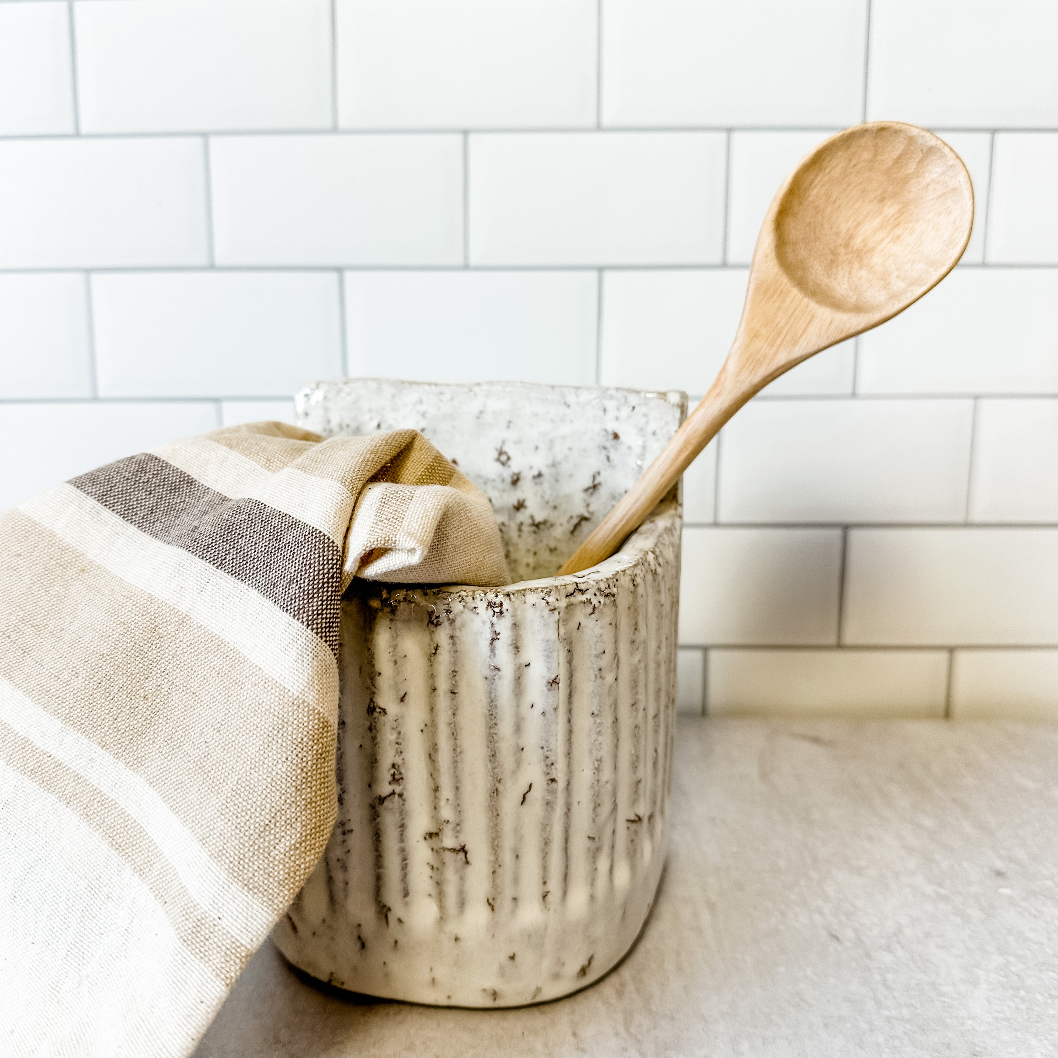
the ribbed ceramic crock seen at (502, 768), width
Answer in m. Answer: About 0.115 m.
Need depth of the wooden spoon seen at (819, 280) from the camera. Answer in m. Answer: About 0.494 m.
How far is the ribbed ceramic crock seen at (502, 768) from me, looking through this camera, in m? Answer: About 0.451 m.
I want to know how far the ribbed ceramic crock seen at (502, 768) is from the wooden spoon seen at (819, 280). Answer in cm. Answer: About 20.6 cm.
